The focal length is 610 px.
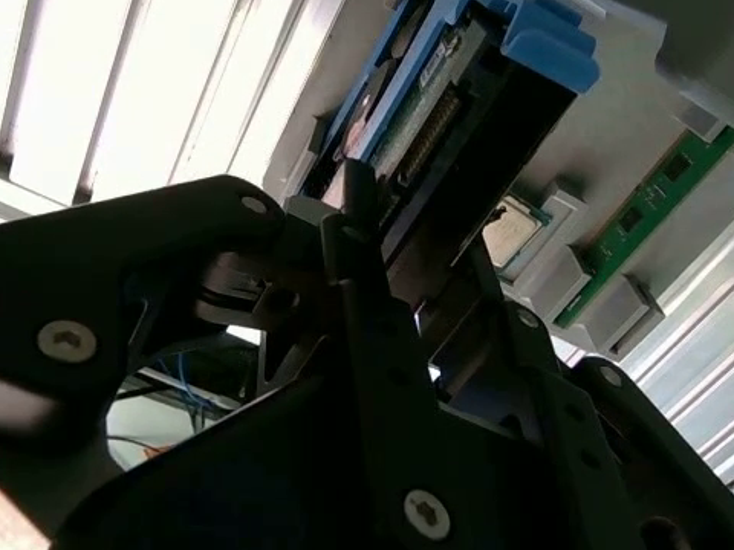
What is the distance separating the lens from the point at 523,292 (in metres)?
0.31

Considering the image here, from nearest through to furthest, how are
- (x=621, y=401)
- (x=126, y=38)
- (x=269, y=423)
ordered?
(x=269, y=423) < (x=621, y=401) < (x=126, y=38)

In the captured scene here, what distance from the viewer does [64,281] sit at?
0.248ft

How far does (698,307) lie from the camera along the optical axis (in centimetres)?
32.5

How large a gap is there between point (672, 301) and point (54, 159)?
0.32 m

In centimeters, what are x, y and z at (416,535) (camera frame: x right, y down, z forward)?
(0.5, 2.7, 6.3)

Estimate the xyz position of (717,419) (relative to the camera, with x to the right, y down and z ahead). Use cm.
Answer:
(21.4, 8.8, 37.0)

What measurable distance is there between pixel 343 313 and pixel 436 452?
2.7 centimetres

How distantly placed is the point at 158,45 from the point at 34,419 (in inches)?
9.18

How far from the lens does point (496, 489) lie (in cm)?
8.1

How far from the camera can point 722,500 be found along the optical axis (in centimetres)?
9.6

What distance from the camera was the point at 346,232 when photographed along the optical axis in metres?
0.12

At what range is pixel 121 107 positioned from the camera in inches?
10.83

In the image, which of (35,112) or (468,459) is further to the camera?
(35,112)

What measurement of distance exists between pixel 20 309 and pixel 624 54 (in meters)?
0.25

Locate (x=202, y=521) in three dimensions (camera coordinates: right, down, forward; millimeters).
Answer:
(-17, 25, 62)

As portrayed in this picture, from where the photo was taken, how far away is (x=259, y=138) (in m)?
0.28

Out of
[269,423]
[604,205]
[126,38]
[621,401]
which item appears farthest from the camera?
[604,205]

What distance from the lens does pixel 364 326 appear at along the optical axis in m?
0.09

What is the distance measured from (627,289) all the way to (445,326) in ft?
0.68

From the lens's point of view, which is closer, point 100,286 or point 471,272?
point 100,286

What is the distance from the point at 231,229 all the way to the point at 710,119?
0.22m

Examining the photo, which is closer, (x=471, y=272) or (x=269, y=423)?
(x=269, y=423)
